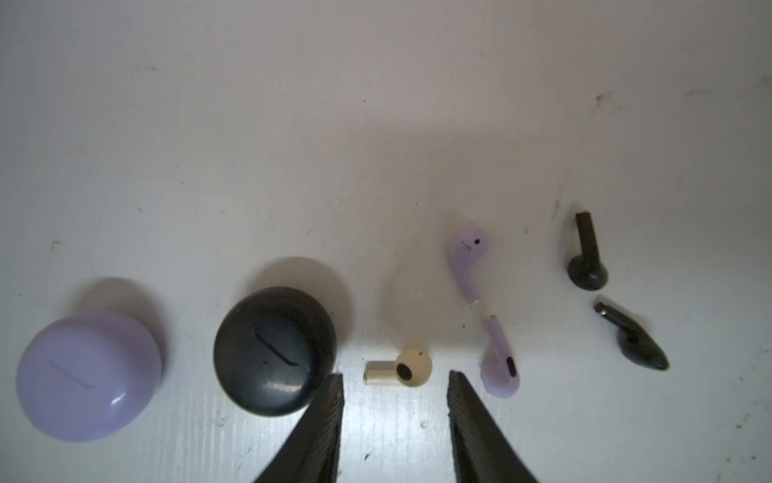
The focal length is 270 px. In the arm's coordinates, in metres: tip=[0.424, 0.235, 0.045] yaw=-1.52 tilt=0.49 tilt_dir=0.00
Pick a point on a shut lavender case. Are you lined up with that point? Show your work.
Shut lavender case: pixel (88, 376)
Spot straight below the gripper: (391, 351)
Gap right in the picture ≈ -0.118 m
Gap up in the picture ≈ 0.000 m
Picture right, in the arm's axes = (cos(yaw), sin(yaw)) = (cos(-1.52), sin(-1.52)) = (0.051, -0.999)
Picture up, in the arm's axes = (-sin(yaw), cos(yaw)) = (0.999, 0.051)
Move = gap right · picture right + gap up · picture up = -0.118 · (0.051, -0.999) + 0.000 · (0.999, 0.051) = (-0.006, 0.118) m
Target = tip + move = (0.424, 0.235) + (-0.006, 0.118) = (0.418, 0.353) m
Distance to move = √((-0.006)² + 0.118²) = 0.118 m
Lined up (within 0.02 m)? 0.118 ≥ 0.02, so no
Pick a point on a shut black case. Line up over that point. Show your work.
Shut black case: pixel (274, 351)
Spot straight below the gripper: (391, 351)
Gap right in the picture ≈ -0.046 m
Gap up in the picture ≈ 0.007 m
Picture right, in the arm's axes = (cos(yaw), sin(yaw)) = (cos(-1.52), sin(-1.52)) = (0.051, -0.999)
Picture up, in the arm's axes = (-sin(yaw), cos(yaw)) = (0.999, 0.051)
Move = gap right · picture right + gap up · picture up = -0.046 · (0.051, -0.999) + 0.007 · (0.999, 0.051) = (0.005, 0.046) m
Target = tip + move = (0.424, 0.235) + (0.005, 0.046) = (0.429, 0.281) m
Distance to move = √(0.005² + 0.046²) = 0.046 m
Lined up before moving (within 0.02 m)? 0.046 ≥ 0.02, so no
